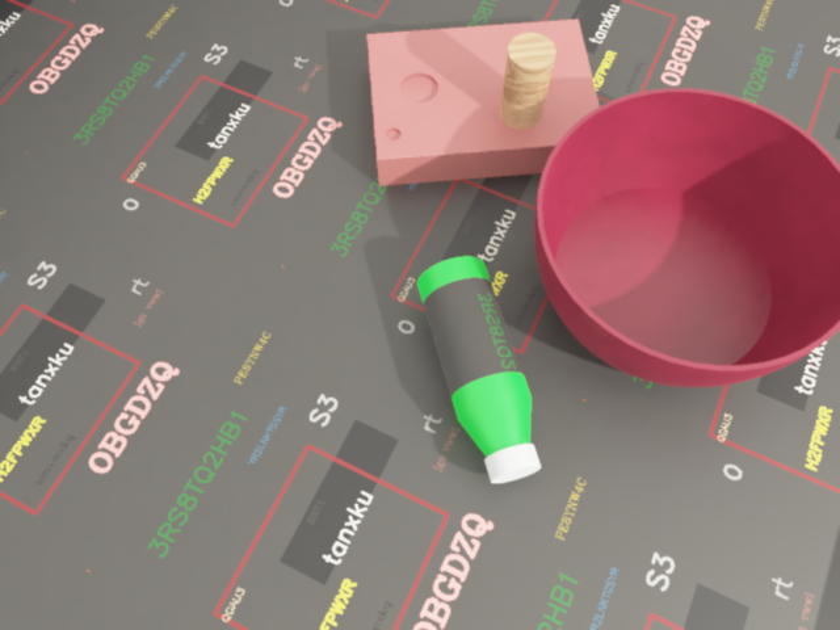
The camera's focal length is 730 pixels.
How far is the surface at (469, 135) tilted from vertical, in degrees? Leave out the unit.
90
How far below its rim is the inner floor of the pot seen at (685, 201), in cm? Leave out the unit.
7.7
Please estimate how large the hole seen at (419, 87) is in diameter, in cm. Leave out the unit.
2.8
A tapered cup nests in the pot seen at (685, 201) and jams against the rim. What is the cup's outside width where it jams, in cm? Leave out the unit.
18.5
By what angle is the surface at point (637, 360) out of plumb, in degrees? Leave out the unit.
5
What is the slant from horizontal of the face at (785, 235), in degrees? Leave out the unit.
68
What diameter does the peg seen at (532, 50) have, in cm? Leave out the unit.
3.1
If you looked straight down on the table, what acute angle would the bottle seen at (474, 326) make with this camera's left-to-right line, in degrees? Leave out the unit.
75
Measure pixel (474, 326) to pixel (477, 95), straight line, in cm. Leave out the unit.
18.9
